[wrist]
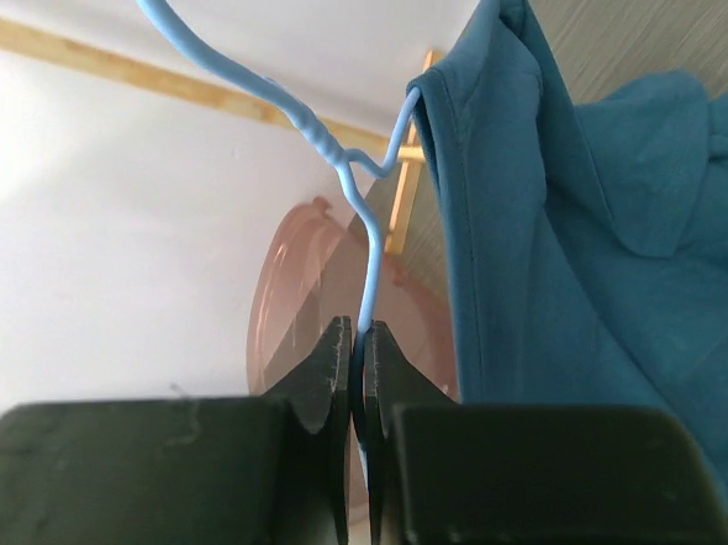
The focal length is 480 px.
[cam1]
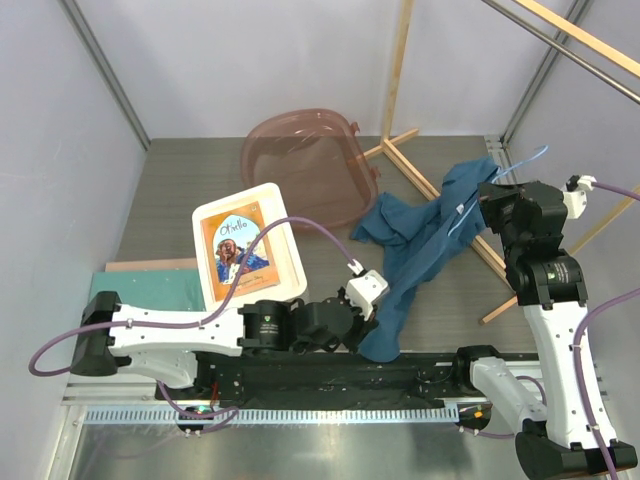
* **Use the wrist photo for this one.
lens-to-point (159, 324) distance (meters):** 0.808
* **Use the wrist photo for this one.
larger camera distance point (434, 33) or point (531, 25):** point (434, 33)
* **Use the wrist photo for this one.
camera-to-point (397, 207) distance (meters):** 0.656
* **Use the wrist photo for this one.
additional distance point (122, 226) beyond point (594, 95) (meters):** 0.195
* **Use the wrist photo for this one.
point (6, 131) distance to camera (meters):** 0.522
